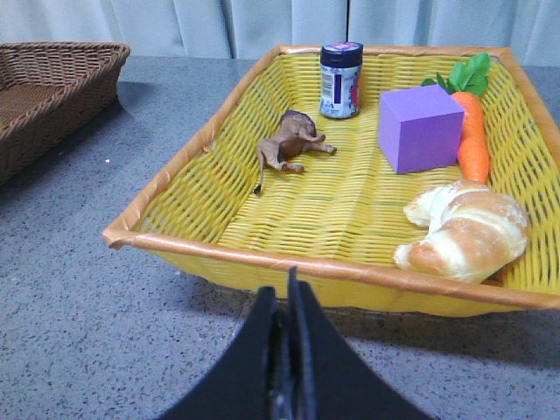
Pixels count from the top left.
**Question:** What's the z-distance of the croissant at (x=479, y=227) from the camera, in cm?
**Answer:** 27.6

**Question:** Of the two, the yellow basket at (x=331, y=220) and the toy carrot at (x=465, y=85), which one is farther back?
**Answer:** toy carrot

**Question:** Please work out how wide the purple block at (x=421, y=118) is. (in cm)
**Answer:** 8.1

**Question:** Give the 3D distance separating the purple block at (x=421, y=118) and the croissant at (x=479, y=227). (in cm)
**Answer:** 14.0

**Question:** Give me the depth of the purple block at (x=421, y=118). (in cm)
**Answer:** 38.4

